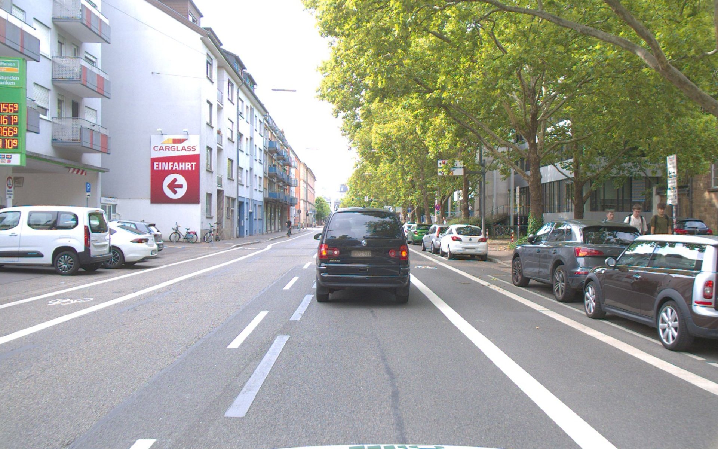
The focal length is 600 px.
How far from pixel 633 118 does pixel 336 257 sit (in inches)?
774

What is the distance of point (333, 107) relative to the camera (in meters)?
30.0

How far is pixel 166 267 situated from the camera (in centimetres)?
2023

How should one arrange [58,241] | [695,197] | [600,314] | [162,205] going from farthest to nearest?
[695,197] → [162,205] → [58,241] → [600,314]

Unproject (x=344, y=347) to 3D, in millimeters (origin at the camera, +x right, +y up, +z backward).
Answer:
(-250, -1463, -7306)

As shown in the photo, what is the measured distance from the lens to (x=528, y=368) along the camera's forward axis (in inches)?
252

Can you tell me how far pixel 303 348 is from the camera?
7.21 metres

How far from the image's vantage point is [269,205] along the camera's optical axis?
69.4 meters

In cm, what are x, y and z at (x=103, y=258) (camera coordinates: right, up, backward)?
(-752, -104, -1739)

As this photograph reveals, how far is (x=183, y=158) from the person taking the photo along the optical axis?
37.3 meters

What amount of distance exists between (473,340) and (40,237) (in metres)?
13.7

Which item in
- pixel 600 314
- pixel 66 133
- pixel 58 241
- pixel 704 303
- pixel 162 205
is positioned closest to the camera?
pixel 704 303

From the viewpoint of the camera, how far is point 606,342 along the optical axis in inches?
319

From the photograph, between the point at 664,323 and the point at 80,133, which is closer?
the point at 664,323

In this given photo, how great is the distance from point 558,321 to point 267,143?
202ft

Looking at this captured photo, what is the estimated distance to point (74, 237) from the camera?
16.8 meters

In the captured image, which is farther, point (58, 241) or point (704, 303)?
point (58, 241)

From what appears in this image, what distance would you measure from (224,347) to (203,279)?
351 inches

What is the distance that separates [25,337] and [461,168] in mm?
36485

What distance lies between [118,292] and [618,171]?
45963 millimetres

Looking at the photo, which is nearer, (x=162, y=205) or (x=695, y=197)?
(x=162, y=205)

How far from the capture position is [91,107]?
3340cm

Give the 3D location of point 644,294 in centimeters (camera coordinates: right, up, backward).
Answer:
(396, -99, -854)
